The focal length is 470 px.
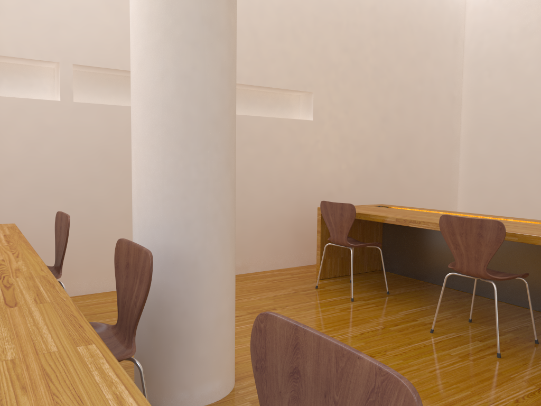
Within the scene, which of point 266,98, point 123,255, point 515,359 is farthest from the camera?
point 266,98

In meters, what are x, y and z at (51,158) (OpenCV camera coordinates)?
(-1.51, -0.31, 3.23)

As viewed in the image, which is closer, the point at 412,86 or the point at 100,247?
the point at 100,247

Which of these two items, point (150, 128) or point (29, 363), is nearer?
point (29, 363)

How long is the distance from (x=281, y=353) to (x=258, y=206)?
337cm

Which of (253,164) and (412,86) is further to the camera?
(412,86)

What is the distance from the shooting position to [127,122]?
349cm

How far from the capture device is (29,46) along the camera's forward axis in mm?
3109

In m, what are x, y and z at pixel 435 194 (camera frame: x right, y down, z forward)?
(1.91, -0.10, 5.45)

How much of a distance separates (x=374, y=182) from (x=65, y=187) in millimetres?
3010

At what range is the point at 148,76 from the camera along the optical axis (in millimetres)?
1754

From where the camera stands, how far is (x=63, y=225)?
2.46 m

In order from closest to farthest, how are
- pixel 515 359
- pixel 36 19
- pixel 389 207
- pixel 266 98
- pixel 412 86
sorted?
pixel 515 359 → pixel 36 19 → pixel 389 207 → pixel 266 98 → pixel 412 86

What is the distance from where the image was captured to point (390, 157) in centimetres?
501

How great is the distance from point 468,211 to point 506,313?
2.69m

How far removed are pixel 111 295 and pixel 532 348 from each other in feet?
8.91

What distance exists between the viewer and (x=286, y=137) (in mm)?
4268

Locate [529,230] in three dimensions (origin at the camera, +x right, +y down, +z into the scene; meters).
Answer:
(1.44, 0.15, 2.61)

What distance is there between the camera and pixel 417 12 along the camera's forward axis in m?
5.07

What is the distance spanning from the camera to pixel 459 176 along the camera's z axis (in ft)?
18.5

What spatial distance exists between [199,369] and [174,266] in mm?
422

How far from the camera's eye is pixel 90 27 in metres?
3.30

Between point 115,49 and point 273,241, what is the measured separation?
206cm
